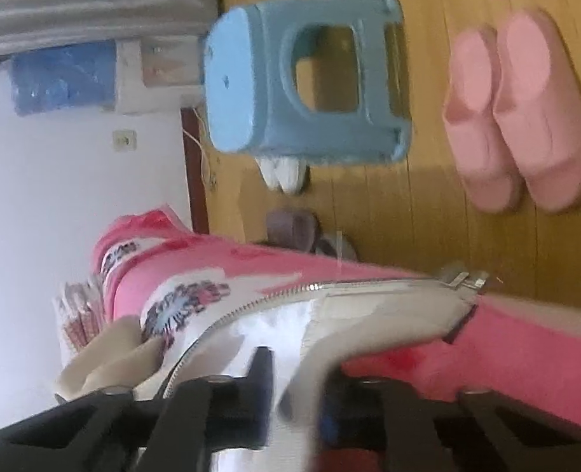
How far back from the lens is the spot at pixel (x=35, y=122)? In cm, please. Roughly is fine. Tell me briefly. The camera sees the spot at pixel (x=35, y=122) at a depth of 164 cm.
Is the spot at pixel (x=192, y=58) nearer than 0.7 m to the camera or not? No
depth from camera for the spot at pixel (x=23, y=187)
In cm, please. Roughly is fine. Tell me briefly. In this image, the depth of the spot at pixel (x=23, y=187) is roughly 166 cm.
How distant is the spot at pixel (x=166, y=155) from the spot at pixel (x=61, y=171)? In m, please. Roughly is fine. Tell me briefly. Going straight from the spot at pixel (x=61, y=171) to the spot at pixel (x=166, y=155) covers 0.44 m.
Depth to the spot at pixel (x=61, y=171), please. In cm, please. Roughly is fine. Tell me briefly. The spot at pixel (x=61, y=171) lies at roughly 172 cm from the camera.
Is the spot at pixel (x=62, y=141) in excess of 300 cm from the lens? No
